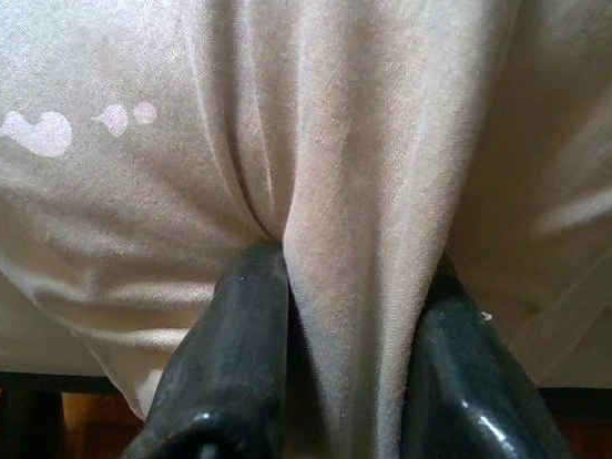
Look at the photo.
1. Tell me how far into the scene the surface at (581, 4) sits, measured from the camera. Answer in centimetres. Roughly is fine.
Estimated at 6 centimetres.
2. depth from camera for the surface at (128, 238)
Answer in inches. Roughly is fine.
Its depth is about 4 inches.
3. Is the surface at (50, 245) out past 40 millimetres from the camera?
yes
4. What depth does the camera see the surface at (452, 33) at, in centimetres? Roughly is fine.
About 6 centimetres.
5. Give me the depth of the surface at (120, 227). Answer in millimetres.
Close to 94 millimetres.
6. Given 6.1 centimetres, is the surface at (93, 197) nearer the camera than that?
no
